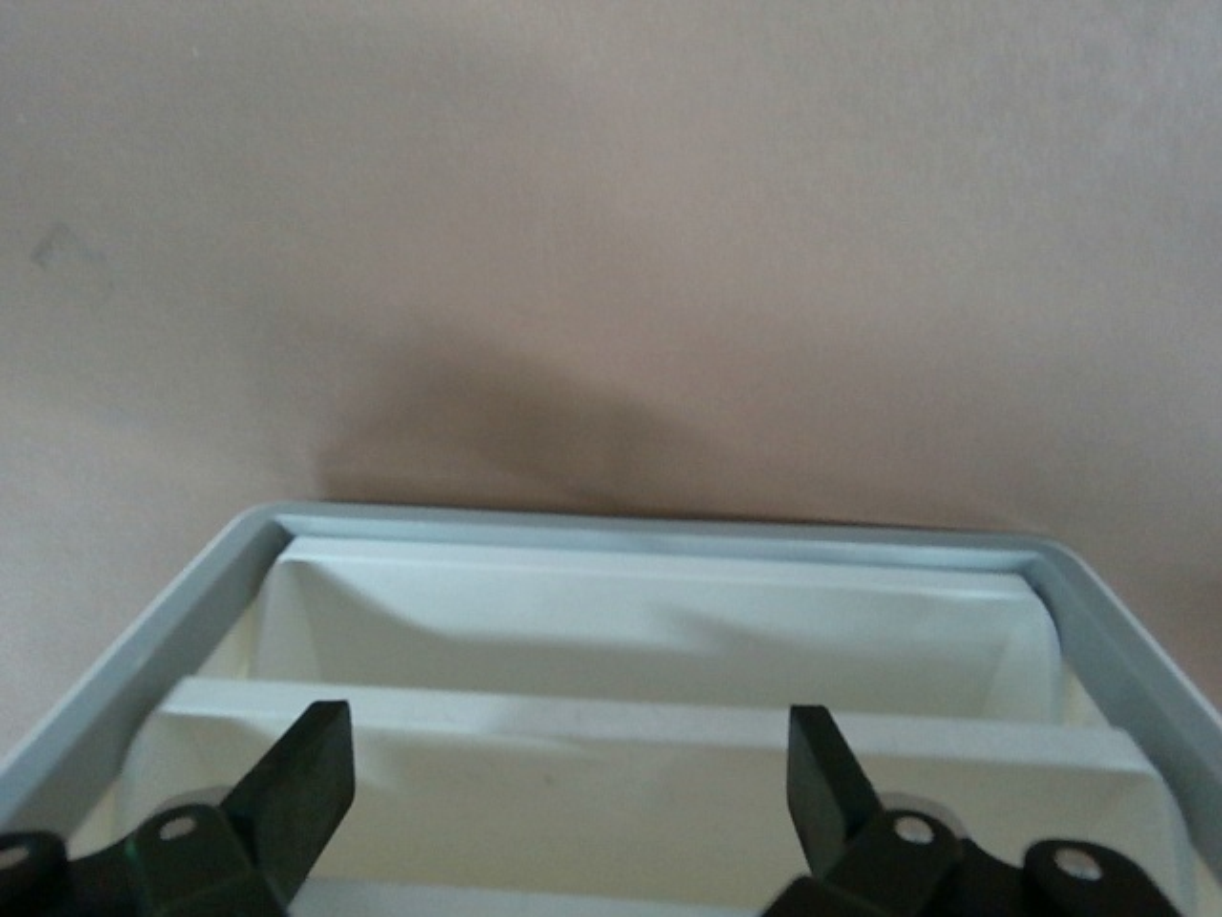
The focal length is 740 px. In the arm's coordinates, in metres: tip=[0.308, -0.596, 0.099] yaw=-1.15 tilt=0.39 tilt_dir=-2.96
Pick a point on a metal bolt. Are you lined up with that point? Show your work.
Metal bolt: at (1075, 860)
Where the gripper would land: (613, 518)
Gap right in the picture ≈ 0.075 m
Gap up in the picture ≈ 0.041 m, ignoring height (the point only appears below the landing spot because of the viewpoint)
Picture right, in the arm's axes = (cos(yaw), sin(yaw)) = (cos(-1.15), sin(-1.15)) = (0.408, -0.913)
Picture up, in the arm's axes = (-sin(yaw), cos(yaw)) = (0.913, 0.408)
Move = gap right × picture right + gap up × picture up = 0.075 × (0.408, -0.913) + 0.041 × (0.913, 0.408) = (0.068, -0.052) m
Target = tip + move = (0.308, -0.596) + (0.068, -0.052) = (0.376, -0.648) m
Distance to move = √(0.068² + (-0.052)²) = 0.086 m
Lined up (within 0.02 m)? 0.086 ≥ 0.02, so no
